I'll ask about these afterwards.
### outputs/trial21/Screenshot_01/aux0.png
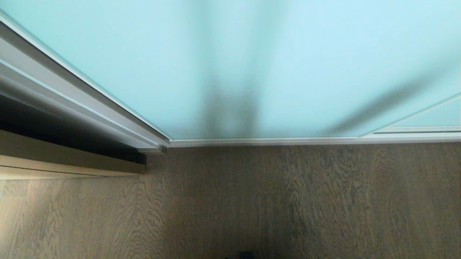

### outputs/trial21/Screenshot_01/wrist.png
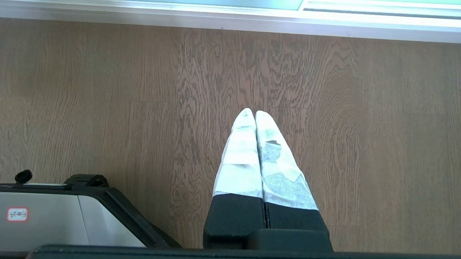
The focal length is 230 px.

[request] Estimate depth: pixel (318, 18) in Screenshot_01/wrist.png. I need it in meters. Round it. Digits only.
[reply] 0.62
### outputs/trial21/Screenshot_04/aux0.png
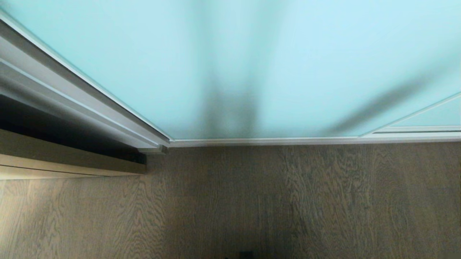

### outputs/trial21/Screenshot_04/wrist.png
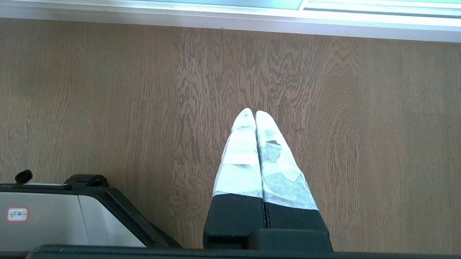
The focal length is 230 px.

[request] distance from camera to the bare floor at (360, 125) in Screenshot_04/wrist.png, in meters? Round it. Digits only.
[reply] 0.66
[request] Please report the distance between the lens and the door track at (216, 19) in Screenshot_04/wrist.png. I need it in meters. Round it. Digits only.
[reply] 0.64
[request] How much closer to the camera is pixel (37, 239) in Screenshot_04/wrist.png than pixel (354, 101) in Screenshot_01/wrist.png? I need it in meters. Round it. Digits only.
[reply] 0.24
